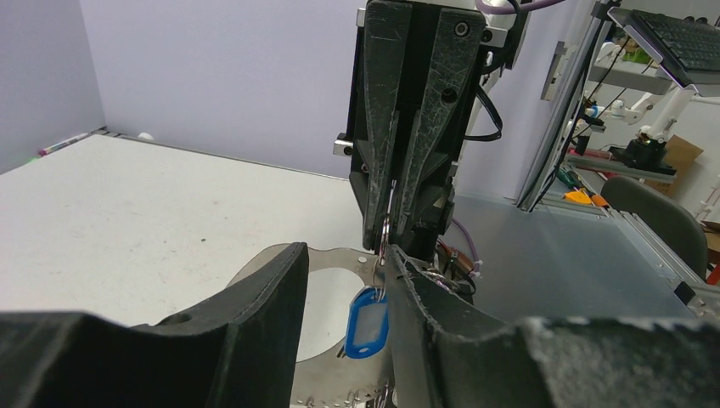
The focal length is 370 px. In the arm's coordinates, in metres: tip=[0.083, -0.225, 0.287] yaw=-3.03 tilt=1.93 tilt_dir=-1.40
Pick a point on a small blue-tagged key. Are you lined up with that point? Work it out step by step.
Small blue-tagged key: at (363, 308)
Spot straight below the gripper: below the picture
Error right in the picture ~ 0.013 m
Error up in the picture ~ 0.000 m
Picture right, in the arm's axes = (cos(yaw), sin(yaw)) = (cos(-3.03), sin(-3.03)) = (-0.994, -0.111)
Picture up, in the arm's axes = (-sin(yaw), cos(yaw)) = (0.111, -0.994)
Move = error right * picture right + error up * picture up = 0.013 * (-0.994, -0.111) + 0.000 * (0.111, -0.994) = (-0.013, -0.001) m
New position = tip + move = (0.083, -0.225) + (-0.013, -0.001) = (0.070, -0.226) m
Distance to move = sqrt((-0.013)**2 + (-0.001)**2) = 0.013 m
Lined up (within 0.02 m)? 0.013 < 0.02, so yes
